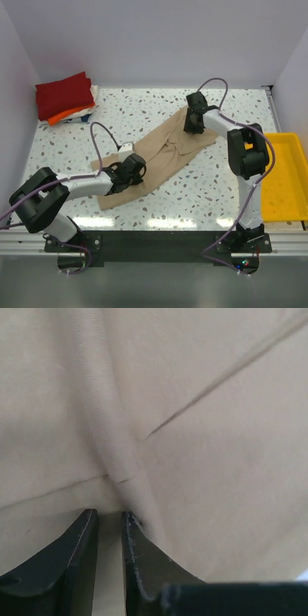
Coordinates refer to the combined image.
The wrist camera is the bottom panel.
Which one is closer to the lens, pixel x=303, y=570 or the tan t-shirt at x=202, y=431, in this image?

The tan t-shirt at x=202, y=431.

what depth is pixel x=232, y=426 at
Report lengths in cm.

Approximately 17.4 cm.

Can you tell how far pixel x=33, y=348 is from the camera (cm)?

Approximately 13.3 cm.

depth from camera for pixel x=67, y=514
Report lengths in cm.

Approximately 14.8 cm.

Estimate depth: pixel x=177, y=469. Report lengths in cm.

Approximately 16.5 cm.

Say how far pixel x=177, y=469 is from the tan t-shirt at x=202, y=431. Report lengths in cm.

Approximately 2.4 cm.

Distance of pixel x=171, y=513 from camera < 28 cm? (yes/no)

Yes.

